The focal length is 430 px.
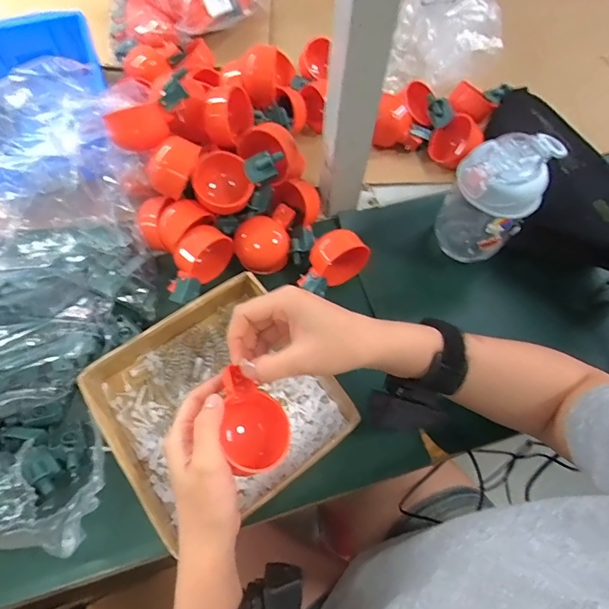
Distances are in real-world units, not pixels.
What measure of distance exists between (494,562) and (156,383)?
319 mm

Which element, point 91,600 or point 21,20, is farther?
point 21,20

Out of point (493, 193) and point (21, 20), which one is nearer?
point (493, 193)

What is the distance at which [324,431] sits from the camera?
1.337 ft

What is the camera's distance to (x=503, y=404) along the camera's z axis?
0.380 m

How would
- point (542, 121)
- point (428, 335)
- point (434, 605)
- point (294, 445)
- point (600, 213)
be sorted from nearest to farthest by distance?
point (434, 605) < point (428, 335) < point (294, 445) < point (600, 213) < point (542, 121)

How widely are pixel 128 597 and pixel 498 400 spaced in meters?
0.421

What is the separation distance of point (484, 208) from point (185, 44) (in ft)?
1.597

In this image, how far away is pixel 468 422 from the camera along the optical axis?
1.307 feet

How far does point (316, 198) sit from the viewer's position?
0.503 meters

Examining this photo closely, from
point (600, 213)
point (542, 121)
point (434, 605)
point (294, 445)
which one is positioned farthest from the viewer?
point (542, 121)

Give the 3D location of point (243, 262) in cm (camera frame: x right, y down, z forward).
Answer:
(-7.0, -4.8, 48.9)

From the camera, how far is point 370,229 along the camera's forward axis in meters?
0.526

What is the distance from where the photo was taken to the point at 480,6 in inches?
22.79

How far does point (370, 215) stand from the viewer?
0.526 m

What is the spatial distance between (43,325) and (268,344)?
22.5 cm

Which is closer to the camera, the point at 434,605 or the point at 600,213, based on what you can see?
the point at 434,605

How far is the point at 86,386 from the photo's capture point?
0.392 metres

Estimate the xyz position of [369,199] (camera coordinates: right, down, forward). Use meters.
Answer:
(0.083, -0.135, 0.550)

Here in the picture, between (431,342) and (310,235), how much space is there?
0.212 m

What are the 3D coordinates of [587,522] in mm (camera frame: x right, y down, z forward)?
(159, 122, 241)

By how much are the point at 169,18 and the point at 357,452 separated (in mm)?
626

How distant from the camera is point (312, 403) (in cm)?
41.7
